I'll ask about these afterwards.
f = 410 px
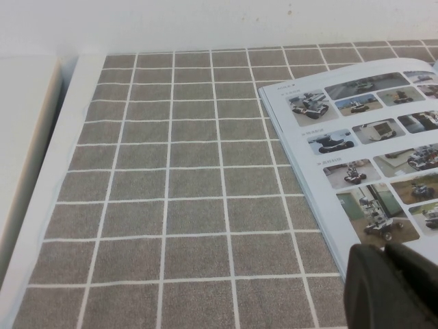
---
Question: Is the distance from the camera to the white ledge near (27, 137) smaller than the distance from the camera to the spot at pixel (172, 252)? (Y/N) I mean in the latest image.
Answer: N

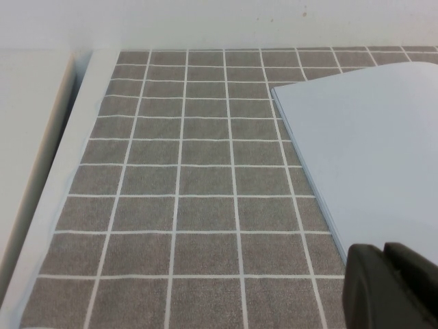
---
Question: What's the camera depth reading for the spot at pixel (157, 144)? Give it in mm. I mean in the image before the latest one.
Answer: 405 millimeters

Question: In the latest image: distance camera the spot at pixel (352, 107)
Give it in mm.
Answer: 446 millimeters

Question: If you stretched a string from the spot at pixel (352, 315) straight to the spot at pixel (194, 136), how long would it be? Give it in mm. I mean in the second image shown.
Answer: 323 millimeters

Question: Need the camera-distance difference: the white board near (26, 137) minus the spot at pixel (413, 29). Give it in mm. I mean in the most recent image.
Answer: -164 millimeters

